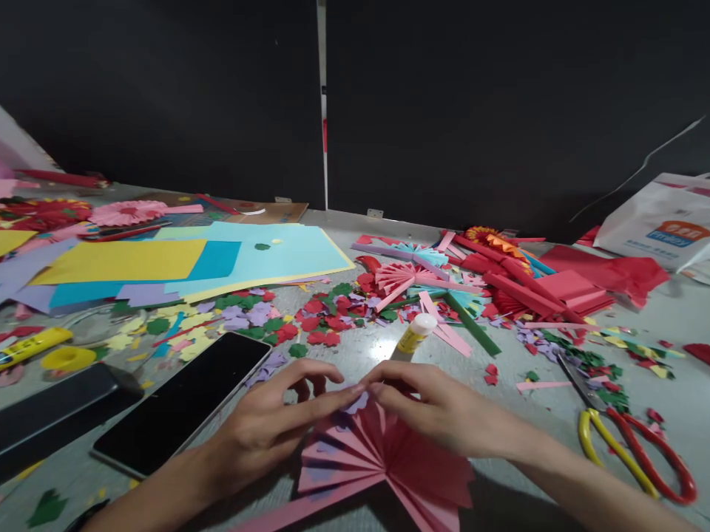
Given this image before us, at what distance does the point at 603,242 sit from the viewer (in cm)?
67.0

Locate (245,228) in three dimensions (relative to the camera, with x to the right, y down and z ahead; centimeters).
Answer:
(-25.9, -12.2, 59.0)

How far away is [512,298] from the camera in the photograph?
1.365 ft

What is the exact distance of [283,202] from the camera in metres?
0.724

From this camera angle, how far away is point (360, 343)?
1.170ft

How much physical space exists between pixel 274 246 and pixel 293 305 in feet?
0.658

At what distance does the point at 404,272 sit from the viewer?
17.78 inches

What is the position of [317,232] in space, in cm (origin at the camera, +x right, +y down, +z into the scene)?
(-9.3, -11.5, 60.8)

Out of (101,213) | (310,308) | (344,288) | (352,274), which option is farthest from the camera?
(101,213)

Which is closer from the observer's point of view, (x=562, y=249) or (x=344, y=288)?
(x=344, y=288)

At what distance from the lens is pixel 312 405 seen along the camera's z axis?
199 millimetres

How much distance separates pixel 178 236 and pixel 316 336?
0.438 m

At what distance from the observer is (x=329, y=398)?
0.205 m

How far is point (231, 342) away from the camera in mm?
625

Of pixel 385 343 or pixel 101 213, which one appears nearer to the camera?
pixel 385 343

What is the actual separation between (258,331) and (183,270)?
0.225 m

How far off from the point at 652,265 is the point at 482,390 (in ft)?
2.086

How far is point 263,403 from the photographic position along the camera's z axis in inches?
7.93

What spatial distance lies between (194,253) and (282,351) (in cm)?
32.9

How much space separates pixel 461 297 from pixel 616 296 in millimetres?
405

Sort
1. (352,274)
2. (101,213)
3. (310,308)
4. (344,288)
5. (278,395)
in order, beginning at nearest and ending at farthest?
(278,395)
(310,308)
(344,288)
(352,274)
(101,213)

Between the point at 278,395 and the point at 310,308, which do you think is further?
the point at 310,308

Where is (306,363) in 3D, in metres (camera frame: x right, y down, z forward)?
(-0.043, 0.117, 0.217)
